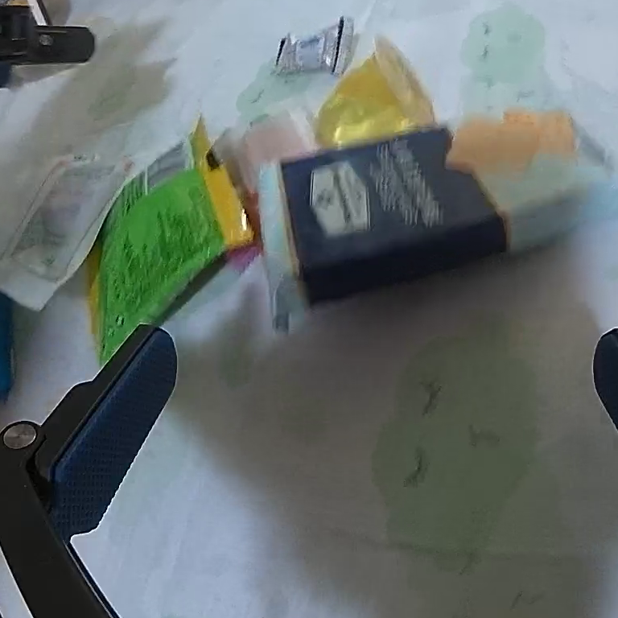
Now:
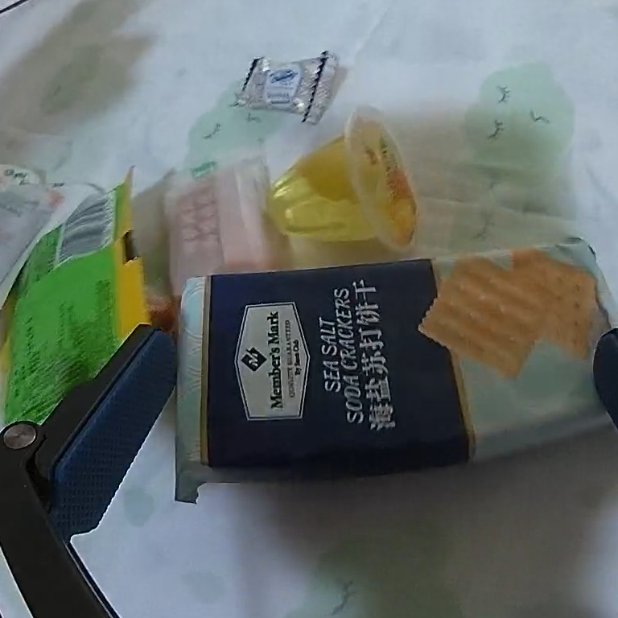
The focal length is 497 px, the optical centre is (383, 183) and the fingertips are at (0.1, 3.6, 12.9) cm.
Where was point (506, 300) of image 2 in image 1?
[505, 136]
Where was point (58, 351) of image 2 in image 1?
[157, 245]
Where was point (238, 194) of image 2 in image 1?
[293, 122]
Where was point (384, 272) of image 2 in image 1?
[411, 136]
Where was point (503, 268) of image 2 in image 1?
[498, 120]
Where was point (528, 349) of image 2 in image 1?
[530, 159]
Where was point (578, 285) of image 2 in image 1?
[558, 121]
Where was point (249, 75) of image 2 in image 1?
[280, 51]
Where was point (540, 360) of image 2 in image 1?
[541, 164]
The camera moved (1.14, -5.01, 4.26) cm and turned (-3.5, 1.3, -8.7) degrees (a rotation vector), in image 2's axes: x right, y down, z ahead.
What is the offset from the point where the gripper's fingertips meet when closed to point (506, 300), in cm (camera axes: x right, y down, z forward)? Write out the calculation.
Match in image 1: (505, 136)
Lens distortion: small
Without the rotation = (505, 136) rotated by (3.5, -1.3, 8.7) degrees = (502, 124)
Parallax in y = 124 - 300 = -176 px
Pixels from centre = 124 - 183 = -59 px
Depth = (focal length * move down - pixels from centre * move ahead) / parallax = (497 * (-5.01) - (-59) * 4.26) / (-176) = (-2489.97 - (-251.34)) / (-176) = -2238.63 / (-176) = 12.7 cm
Right of the camera ~ 3.3 cm
Down from the camera ~ 3.1 cm
Offset = (right, down, depth) - fingertips = (3.3, 3.1, 12.7) - (0.1, 3.6, 12.9) = (3.2, -0.5, -0.2) cm
Between the fingers? maybe
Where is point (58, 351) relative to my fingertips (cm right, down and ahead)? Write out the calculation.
Match in image 1: (157, 245)
Lens distortion: too large to triangulate
Depth ~ 11.8 cm
Right of the camera ~ -9.6 cm
Down from the camera ~ 5.0 cm
Offset = (right, down, depth) - fingertips = (-9.6, 5.0, 11.8) - (0.1, 3.6, 12.9) = (-9.7, 1.4, -1.1) cm
Between the fingers? no
